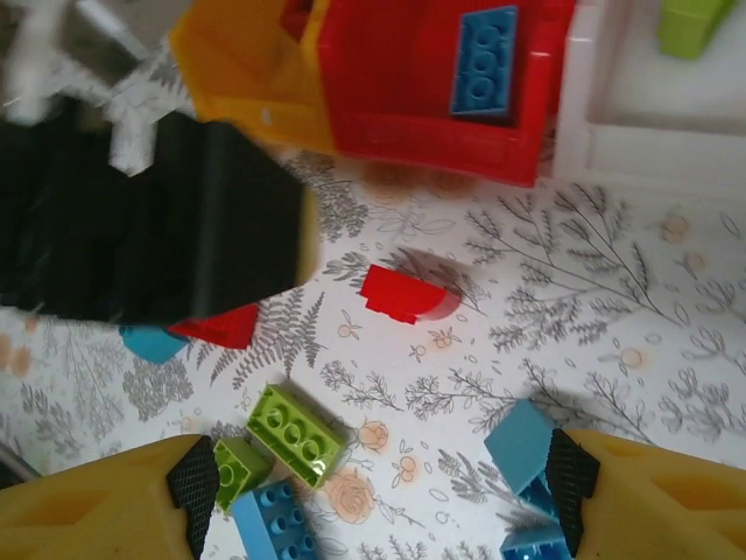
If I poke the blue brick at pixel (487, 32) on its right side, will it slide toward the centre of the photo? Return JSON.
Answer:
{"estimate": "yes"}
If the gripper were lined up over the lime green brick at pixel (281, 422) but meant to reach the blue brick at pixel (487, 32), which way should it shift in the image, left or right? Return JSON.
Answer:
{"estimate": "right"}
